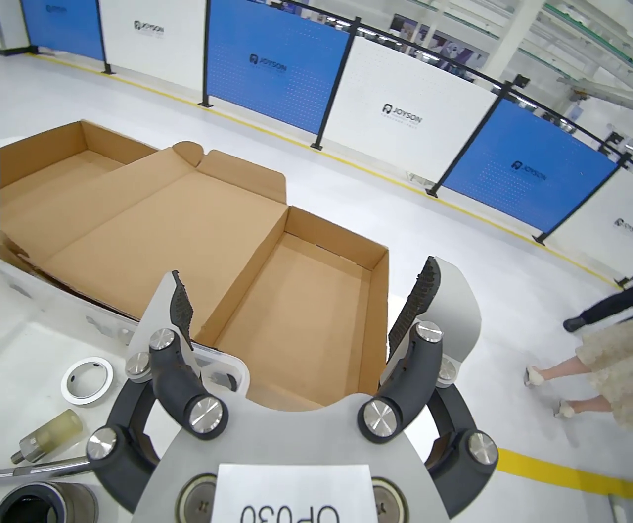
**Question:** What's the z-distance of the point at (426,376) from the camera in metres? Leave out the unit.
**Answer:** 0.07

**Question:** The point at (215,32) and the point at (129,43): distance in metres? Leave out the unit.
**Answer:** 1.04

**Question:** How far does the point at (129,43) lie from the point of view of this shot in metres? Leave out the unit.
**Answer:** 2.45

**Question:** Camera-to-point at (250,415) range in metres? Leave out the unit.
**Answer:** 0.06

**Question:** the depth at the point at (285,46) in metres? Leave out the unit.
**Answer:** 2.20

**Question:** Now find how far the point at (426,376) is from the point at (514,162). Give it in metres. Leave out the unit.
**Answer:** 3.21

